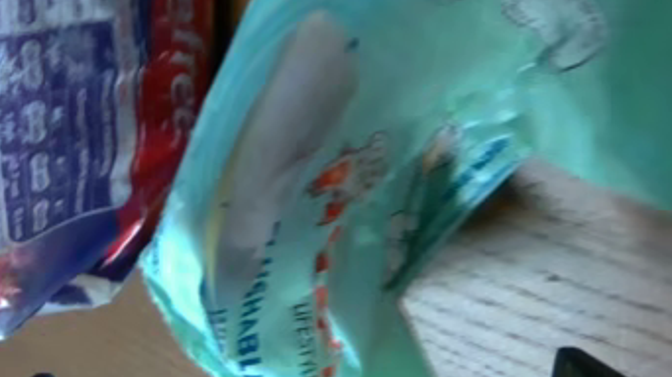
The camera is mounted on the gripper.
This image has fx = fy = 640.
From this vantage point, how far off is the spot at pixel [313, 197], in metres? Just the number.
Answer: 0.092
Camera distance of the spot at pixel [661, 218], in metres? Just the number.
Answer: 0.112
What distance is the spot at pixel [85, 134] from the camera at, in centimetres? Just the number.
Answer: 10.6
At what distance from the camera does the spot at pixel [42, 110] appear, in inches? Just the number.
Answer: 3.8
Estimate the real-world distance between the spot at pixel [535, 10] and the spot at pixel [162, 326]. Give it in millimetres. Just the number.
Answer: 145
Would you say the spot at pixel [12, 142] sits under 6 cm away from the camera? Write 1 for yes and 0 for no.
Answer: 0
